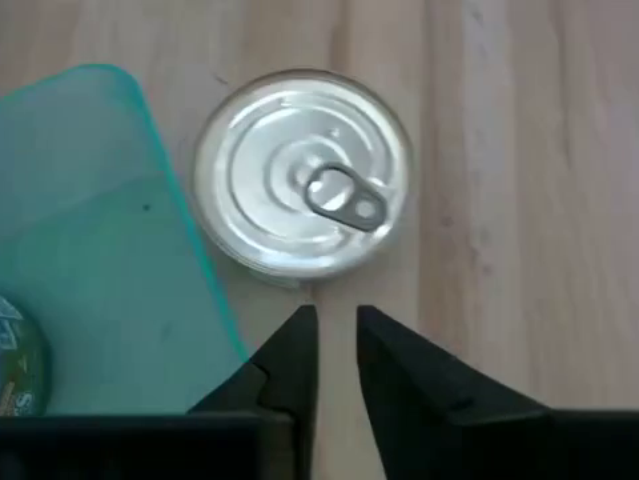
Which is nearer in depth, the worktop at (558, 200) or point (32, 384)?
point (32, 384)
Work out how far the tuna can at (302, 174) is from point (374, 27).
11.7 cm
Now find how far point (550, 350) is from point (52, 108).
27.1 cm
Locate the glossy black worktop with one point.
can't see any glossy black worktop
